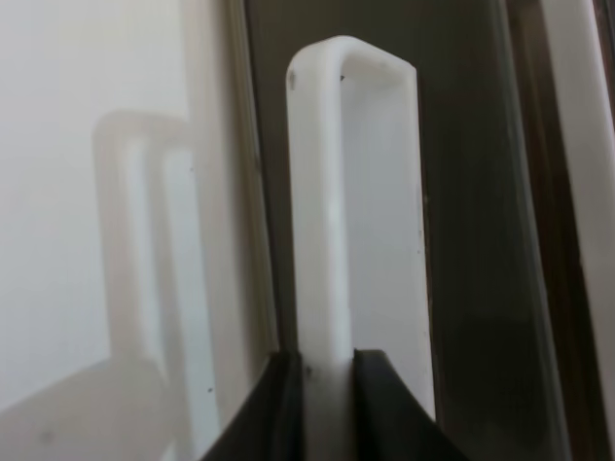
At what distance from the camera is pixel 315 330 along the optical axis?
0.352 feet

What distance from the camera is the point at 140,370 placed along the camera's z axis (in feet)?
0.491

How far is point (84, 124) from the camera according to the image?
0.468 feet

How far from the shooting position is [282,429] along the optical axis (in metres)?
0.087

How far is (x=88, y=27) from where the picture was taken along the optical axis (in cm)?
14.8

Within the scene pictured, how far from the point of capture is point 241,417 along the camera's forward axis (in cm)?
9.0

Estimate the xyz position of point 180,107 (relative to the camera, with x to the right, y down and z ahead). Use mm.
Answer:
(-36, -35, 167)

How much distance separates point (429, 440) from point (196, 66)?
0.131 m

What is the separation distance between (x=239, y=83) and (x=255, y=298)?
70 millimetres

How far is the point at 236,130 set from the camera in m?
0.187

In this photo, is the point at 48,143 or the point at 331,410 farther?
the point at 48,143

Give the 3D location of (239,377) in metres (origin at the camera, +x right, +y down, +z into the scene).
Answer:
(-0.020, 0.044, 0.174)

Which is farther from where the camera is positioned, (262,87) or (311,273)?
(262,87)

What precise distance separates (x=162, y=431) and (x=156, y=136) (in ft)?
0.255

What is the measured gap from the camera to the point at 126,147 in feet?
0.496

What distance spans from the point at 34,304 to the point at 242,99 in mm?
93

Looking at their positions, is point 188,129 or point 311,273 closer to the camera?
point 311,273

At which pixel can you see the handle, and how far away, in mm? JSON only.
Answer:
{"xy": [318, 192], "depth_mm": 109}
